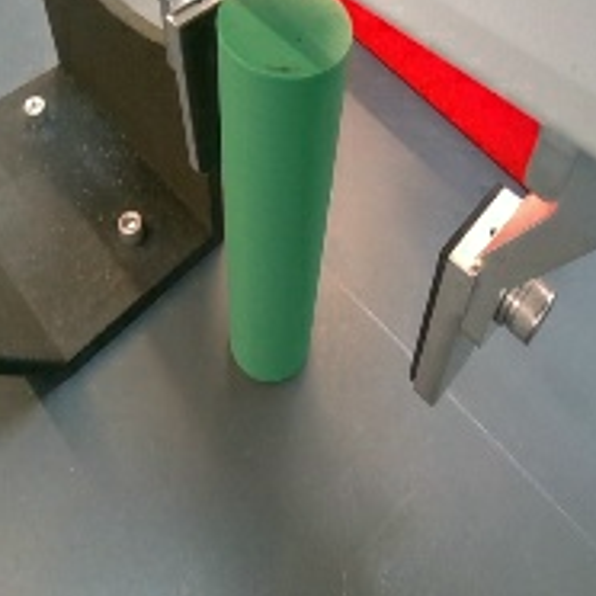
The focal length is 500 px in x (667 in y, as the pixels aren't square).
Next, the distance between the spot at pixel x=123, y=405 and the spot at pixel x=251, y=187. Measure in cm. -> about 8.8 cm
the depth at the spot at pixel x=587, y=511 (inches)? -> about 6.9 in
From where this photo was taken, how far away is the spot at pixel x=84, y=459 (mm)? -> about 170 mm
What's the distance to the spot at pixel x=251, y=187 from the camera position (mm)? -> about 131 mm
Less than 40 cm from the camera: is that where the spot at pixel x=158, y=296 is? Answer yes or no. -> yes
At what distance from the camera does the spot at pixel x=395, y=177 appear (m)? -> about 0.249 m
